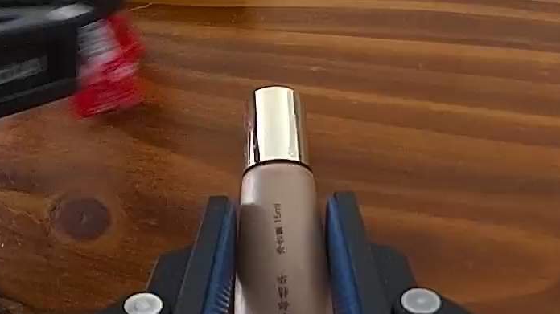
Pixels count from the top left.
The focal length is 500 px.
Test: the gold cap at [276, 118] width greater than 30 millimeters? nope
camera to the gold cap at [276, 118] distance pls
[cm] 13.3 centimeters
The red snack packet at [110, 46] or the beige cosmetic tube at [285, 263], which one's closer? the beige cosmetic tube
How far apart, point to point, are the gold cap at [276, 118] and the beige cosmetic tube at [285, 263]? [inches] 1.7 inches
